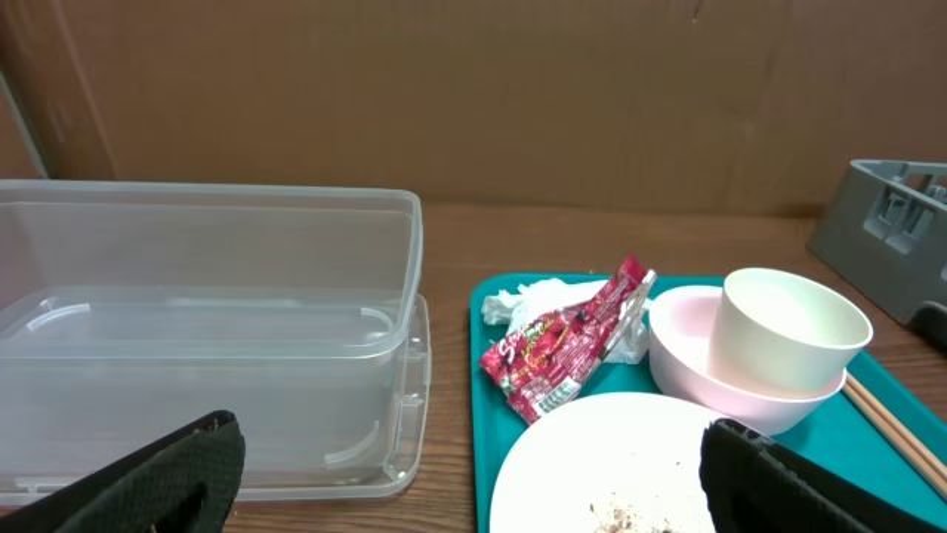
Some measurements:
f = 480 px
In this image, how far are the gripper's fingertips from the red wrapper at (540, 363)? The red wrapper at (540, 363) is 227 mm away.
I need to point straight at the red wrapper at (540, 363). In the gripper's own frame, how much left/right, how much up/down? The gripper should go 43 mm to the right and 123 mm down.
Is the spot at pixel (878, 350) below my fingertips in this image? No.
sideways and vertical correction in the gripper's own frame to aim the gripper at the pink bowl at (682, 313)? The in-plane displacement from the gripper axis to the pink bowl at (682, 313) amounts to 156 mm to the right and 117 mm down.
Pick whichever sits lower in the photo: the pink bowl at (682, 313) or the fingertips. In the photo, the fingertips appear lower than the pink bowl at (682, 313).
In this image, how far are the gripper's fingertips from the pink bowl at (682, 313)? The pink bowl at (682, 313) is 309 mm away.
